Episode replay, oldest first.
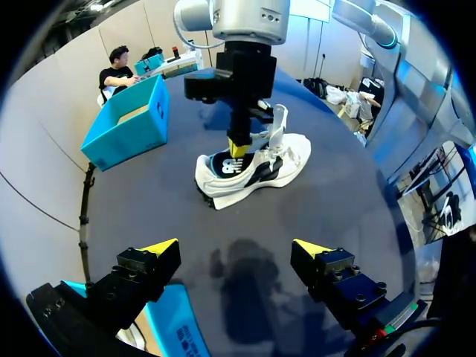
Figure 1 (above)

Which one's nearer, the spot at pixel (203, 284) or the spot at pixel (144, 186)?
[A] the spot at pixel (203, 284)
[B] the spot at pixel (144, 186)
[A] the spot at pixel (203, 284)
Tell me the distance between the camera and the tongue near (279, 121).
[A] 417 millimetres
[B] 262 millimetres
[B] 262 millimetres
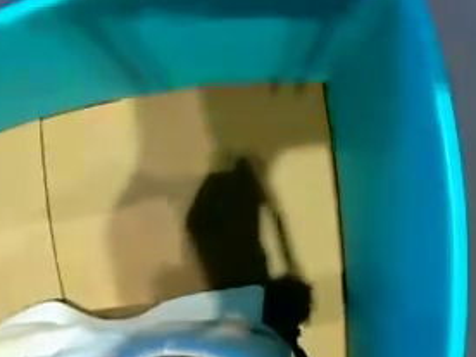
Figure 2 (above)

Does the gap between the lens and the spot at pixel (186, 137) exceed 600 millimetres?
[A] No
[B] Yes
[A] No
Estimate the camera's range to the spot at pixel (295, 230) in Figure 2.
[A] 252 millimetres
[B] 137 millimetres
[A] 252 millimetres
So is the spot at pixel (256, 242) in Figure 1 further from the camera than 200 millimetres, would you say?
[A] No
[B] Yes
[B] Yes
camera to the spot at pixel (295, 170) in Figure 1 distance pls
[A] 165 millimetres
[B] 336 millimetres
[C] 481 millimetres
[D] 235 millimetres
[B] 336 millimetres
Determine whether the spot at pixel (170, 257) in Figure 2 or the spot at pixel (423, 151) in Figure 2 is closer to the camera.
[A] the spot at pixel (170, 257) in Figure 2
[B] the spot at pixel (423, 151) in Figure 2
[B] the spot at pixel (423, 151) in Figure 2
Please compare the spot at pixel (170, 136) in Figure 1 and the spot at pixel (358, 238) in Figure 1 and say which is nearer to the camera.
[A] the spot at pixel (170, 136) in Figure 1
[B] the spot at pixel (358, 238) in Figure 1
[B] the spot at pixel (358, 238) in Figure 1
